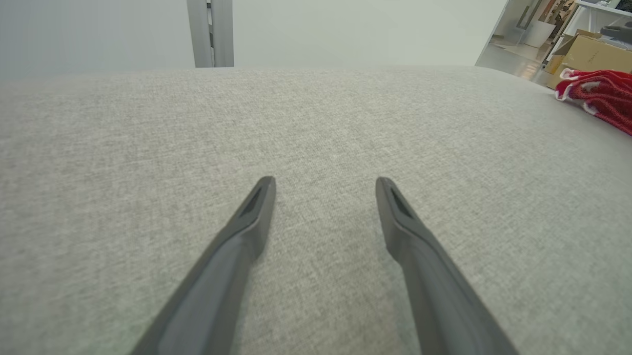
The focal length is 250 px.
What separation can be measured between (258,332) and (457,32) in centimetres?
100.5

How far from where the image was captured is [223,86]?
174 mm

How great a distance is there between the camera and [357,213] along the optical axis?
0.10 meters

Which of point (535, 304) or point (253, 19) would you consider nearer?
point (535, 304)

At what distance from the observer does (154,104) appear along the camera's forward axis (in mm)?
140

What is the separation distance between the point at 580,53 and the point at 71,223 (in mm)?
3007

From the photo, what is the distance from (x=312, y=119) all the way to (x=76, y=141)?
119mm

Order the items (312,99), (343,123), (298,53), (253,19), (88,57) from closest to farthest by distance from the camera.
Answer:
1. (343,123)
2. (312,99)
3. (88,57)
4. (253,19)
5. (298,53)

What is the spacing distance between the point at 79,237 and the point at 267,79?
161 millimetres

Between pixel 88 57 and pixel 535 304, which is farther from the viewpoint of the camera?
pixel 88 57

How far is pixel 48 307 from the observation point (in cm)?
6.2

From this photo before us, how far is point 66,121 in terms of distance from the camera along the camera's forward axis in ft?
0.39

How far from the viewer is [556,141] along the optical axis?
0.665ft

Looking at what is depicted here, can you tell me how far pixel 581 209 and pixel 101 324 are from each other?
0.737 feet

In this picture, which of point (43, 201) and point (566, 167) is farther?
point (566, 167)

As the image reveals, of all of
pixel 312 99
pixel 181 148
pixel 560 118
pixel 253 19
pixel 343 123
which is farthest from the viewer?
pixel 253 19

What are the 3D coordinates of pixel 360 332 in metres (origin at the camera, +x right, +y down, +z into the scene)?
(0.013, 0.045, 0.072)

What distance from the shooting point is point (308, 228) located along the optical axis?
0.10m

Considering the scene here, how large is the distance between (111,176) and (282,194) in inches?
2.68

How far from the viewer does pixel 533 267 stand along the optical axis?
0.330 ft

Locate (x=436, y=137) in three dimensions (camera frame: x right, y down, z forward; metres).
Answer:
(0.082, -0.028, 0.167)

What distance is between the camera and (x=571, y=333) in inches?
3.26

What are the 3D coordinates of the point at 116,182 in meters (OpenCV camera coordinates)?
(-0.077, 0.002, 0.096)
